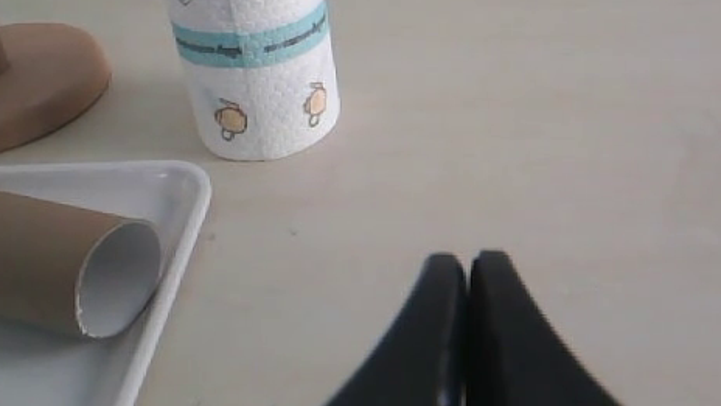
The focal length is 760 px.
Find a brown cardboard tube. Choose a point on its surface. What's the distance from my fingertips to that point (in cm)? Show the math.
Where the fingertips would meet: at (469, 307), depth ≈ 12.0 cm
Brown cardboard tube: at (62, 268), depth ≈ 30.5 cm
Ahead = object depth - fingertip depth = 30.5 - 12.0 = 18.5 cm
Right of the fingertips ≈ -16.1 cm
Down from the fingertips ≈ 3.3 cm
Total distance = sqrt(ahead^2 + right^2 + down^2) = sqrt(18.5^2 + (-16.1)^2 + 3.3^2) = 24.7 cm
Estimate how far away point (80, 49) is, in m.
0.501
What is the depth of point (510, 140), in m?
0.440
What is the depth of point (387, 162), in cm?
42.6
